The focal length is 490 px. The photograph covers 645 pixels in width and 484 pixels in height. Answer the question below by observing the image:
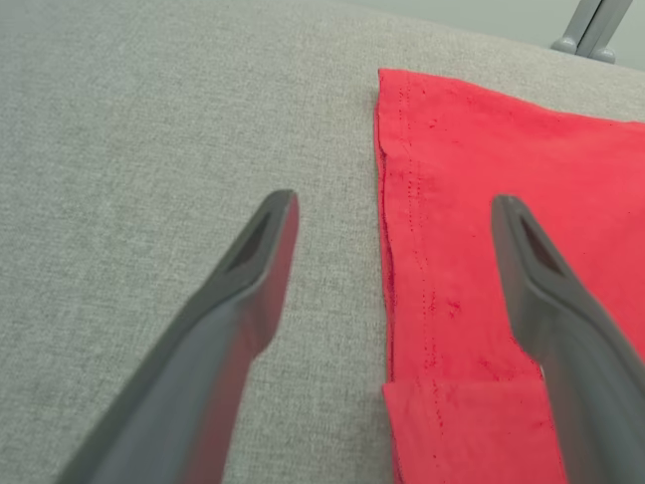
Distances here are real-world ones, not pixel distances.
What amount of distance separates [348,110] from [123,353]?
0.17m

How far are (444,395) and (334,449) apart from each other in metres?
0.04

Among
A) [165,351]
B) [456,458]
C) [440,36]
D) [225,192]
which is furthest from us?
[440,36]

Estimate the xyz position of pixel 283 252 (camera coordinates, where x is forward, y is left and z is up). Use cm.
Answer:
(9.3, 0.7, -0.2)

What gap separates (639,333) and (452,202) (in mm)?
98

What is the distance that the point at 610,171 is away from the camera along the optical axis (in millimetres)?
257

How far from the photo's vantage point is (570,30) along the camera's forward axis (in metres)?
0.68

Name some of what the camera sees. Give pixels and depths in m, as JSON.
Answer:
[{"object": "garment", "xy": [589, 220], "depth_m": 0.232}]

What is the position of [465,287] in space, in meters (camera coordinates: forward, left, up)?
(0.201, -0.060, -0.019)

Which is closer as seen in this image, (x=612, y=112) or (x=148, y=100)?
(x=148, y=100)

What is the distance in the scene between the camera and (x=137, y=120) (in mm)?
248

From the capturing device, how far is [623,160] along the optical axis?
0.871ft

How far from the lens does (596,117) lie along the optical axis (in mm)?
302

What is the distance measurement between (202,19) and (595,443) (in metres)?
0.34

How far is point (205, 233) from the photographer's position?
0.21 metres

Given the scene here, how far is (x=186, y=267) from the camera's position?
0.655 ft

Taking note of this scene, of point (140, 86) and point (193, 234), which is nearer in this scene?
point (193, 234)

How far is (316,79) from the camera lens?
0.29 meters
